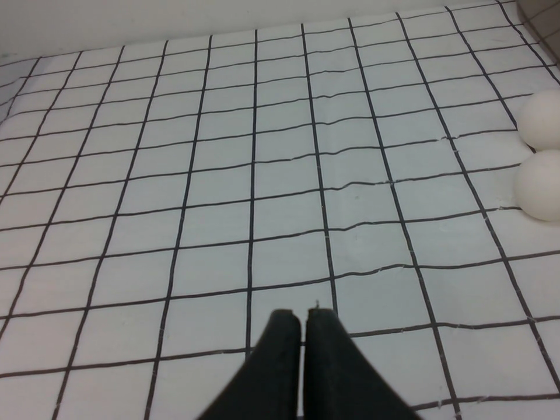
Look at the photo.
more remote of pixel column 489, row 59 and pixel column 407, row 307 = pixel column 489, row 59
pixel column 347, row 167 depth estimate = 34.4 centimetres
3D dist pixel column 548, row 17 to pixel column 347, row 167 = 19.8 centimetres
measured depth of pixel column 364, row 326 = 25.2 centimetres
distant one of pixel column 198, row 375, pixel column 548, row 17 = pixel column 548, row 17
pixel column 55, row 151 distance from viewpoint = 40.7 centimetres
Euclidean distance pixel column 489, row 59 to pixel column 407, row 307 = 25.3 centimetres
